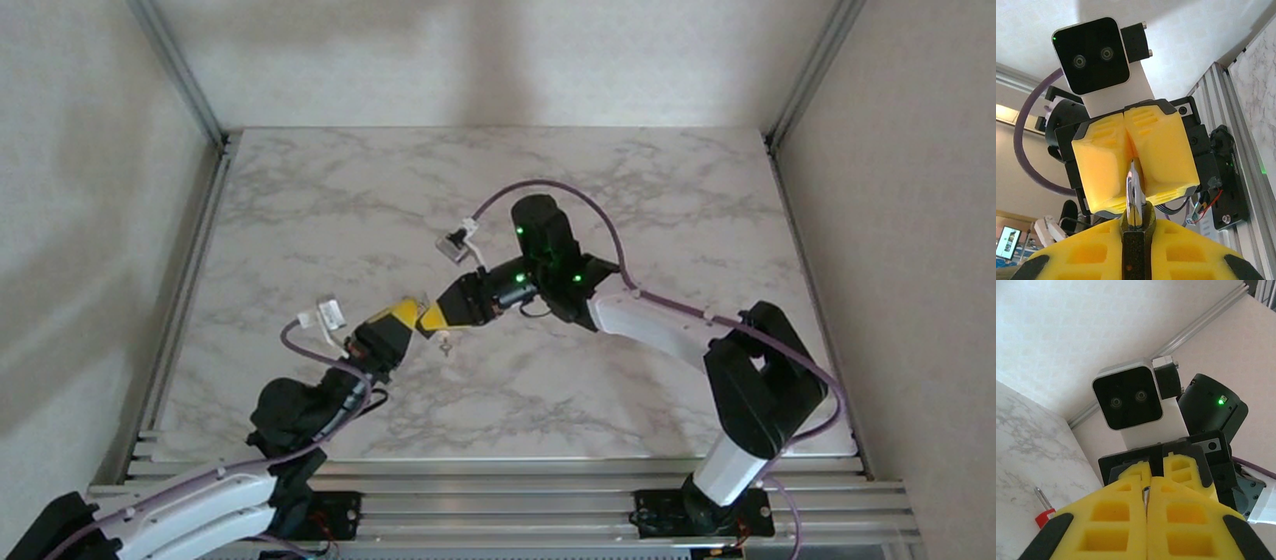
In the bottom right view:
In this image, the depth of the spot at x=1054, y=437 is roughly 741 mm.
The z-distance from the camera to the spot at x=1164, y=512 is 66 mm.
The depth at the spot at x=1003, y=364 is 641 mm.
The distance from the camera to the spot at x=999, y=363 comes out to 632 mm.
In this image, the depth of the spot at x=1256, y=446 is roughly 747 mm.
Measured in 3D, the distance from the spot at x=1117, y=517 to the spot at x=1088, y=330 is 711 mm.
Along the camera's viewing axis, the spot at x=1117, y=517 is 74 mm out.
